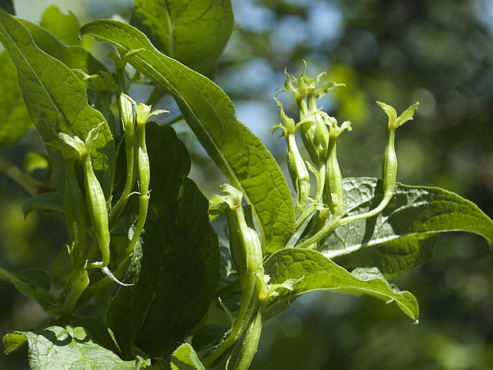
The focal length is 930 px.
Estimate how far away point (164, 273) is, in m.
0.186
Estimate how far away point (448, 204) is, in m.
0.195
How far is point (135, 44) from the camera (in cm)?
18.5
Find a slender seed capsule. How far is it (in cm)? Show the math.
Pixel: (95, 201)
Edges: (91, 129), (105, 266)
Apparent size = √((105 − 91)² + (266 − 129)²) = 138 px
Actual size ≈ 2.6 cm
Distance = focal length × actual size / apparent size = 930 × 2.6 / 138 = 17.5 cm
